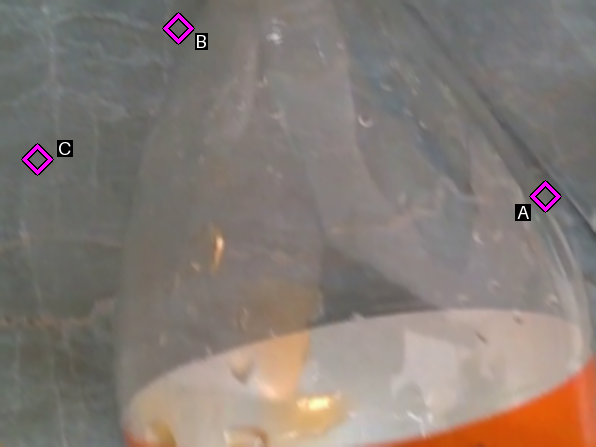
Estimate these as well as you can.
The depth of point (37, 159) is 0.120 m.
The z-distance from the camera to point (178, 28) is 0.124 m.
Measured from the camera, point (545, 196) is 0.138 m away.
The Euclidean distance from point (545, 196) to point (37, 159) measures 0.111 m.
